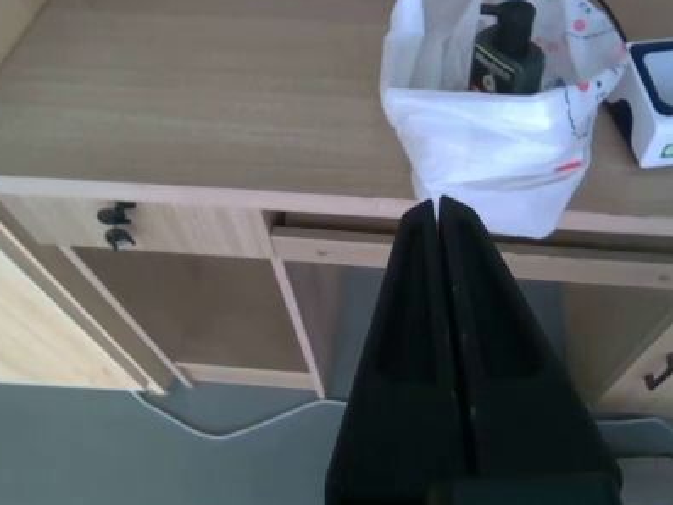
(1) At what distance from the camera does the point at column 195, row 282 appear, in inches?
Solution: Its depth is about 44.4 inches.
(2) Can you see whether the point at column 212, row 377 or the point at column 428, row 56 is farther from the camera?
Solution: The point at column 212, row 377 sits farther back.
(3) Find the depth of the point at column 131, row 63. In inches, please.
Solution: Roughly 25.4 inches.
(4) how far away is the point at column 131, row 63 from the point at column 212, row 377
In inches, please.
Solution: Roughly 26.2 inches.
